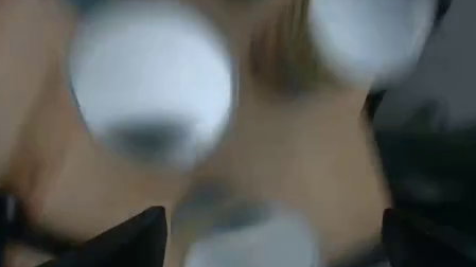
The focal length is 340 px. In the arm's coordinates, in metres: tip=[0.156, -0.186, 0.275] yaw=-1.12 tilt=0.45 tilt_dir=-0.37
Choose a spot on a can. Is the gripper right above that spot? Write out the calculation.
Can: at (345, 35)
Spot straight below the gripper: (195, 183)
Error right in the picture ~ 0.051 m
Error up in the picture ~ 0.078 m
Picture right, in the arm's axes = (cos(yaw), sin(yaw)) = (cos(-1.12), sin(-1.12)) = (0.436, -0.900)
Picture up, in the arm's axes = (-sin(yaw), cos(yaw)) = (0.900, 0.436)
Move = error right * picture right + error up * picture up = 0.051 * (0.436, -0.900) + 0.078 * (0.900, 0.436) = (0.092, -0.012) m
Goal = tip + move = (0.156, -0.186) + (0.092, -0.012) = (0.248, -0.198) m
Length of the move = sqrt(0.092**2 + (-0.012)**2) = 0.093 m
Lined up (within 0.02 m)? 0.093 >= 0.02, so no
